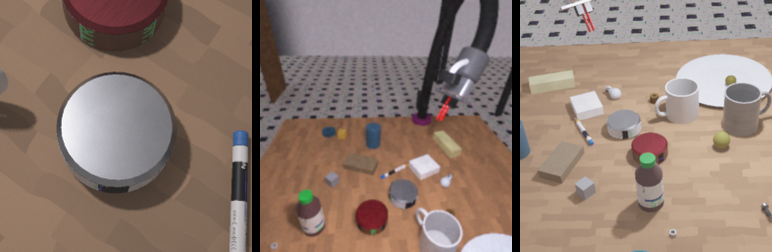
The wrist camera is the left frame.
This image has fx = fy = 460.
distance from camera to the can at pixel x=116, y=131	31.9 cm
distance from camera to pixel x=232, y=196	33.7 cm
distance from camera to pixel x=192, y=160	35.2 cm
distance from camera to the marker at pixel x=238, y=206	33.2 cm
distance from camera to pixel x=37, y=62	37.0 cm
